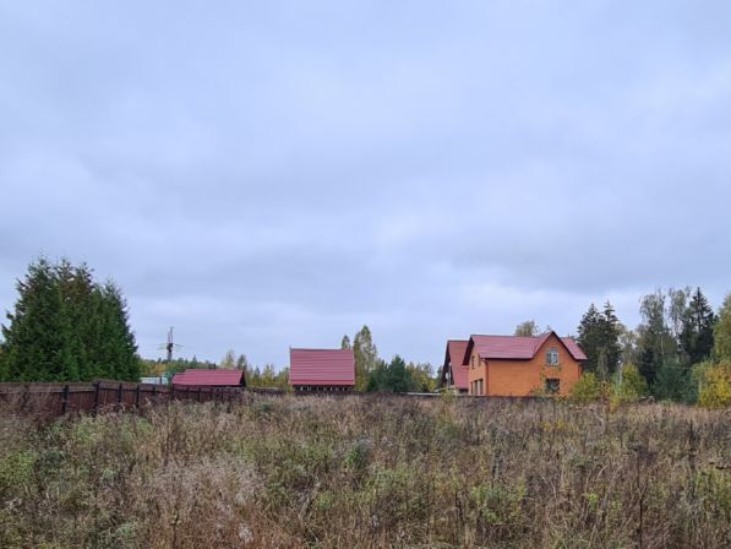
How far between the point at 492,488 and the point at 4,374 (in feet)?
61.7

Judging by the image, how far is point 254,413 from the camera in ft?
43.4

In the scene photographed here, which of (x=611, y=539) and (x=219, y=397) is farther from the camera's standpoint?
(x=219, y=397)

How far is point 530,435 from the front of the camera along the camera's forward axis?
9606 millimetres

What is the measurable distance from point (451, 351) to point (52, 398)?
149ft

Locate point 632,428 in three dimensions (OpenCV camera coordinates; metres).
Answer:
(3.92, 2.26, 10.70)

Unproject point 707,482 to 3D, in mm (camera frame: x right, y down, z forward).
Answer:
(2883, 1756, 6070)

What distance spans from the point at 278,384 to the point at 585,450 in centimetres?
5294

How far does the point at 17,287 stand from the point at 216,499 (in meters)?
18.2

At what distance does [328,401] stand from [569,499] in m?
12.8

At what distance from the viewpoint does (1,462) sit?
23.9 feet

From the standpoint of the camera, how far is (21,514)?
587 cm

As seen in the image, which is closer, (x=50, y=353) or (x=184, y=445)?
(x=184, y=445)

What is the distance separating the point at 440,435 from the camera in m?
9.73

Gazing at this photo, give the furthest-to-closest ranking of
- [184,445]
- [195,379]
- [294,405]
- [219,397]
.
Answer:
[195,379]
[219,397]
[294,405]
[184,445]

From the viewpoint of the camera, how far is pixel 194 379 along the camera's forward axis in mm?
59151

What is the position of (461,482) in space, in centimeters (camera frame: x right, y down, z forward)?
(78, 168, 607)

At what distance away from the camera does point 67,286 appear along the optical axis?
80.4 ft

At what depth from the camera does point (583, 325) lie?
63119 millimetres

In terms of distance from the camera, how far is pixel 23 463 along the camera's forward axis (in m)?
7.24

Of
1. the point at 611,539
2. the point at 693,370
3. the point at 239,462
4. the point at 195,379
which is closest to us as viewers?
the point at 611,539

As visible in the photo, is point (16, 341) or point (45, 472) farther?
point (16, 341)

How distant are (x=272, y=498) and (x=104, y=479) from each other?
153 centimetres
